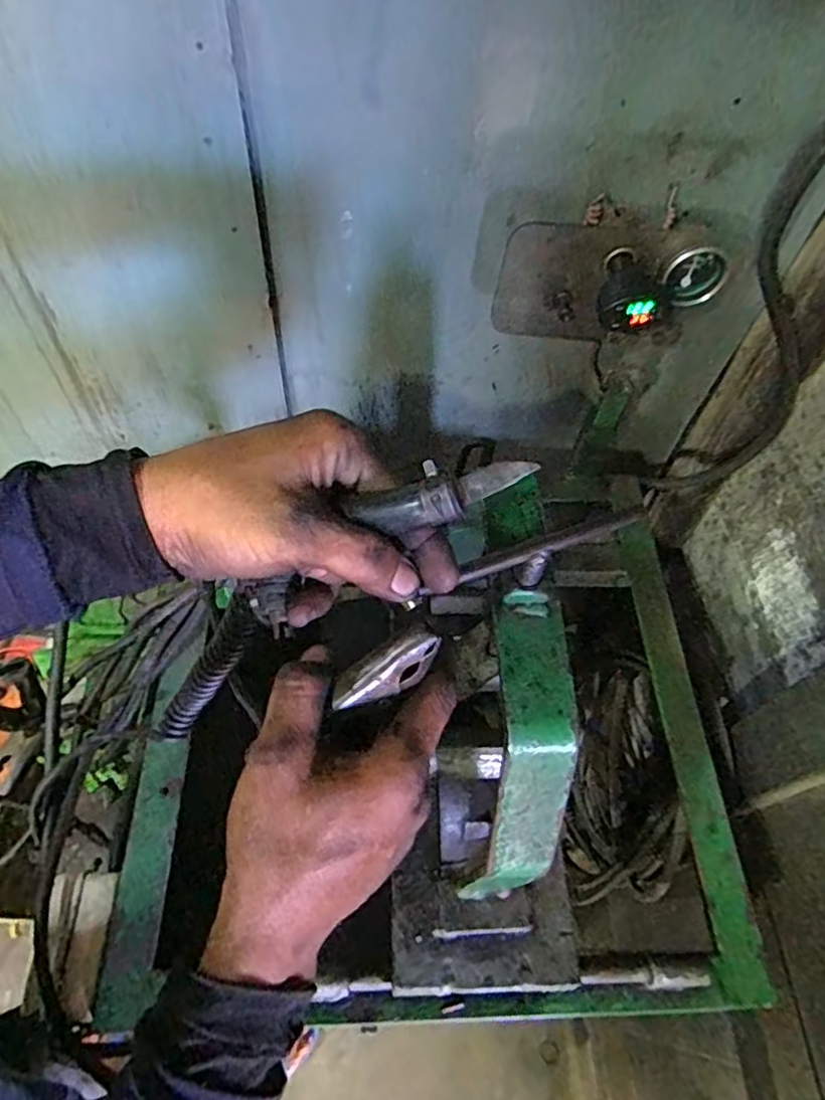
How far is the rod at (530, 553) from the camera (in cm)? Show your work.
Edge pixels: (403, 603), (644, 512)
True size ≈ 12.6 cm
Apparent size = √((644 - 403)² + (603 - 512)²) = 258 px
Focal length ≈ 630 px
Distance from the camera = focal length · true size / apparent size = 630 · 12.6 / 258 = 30.8 cm
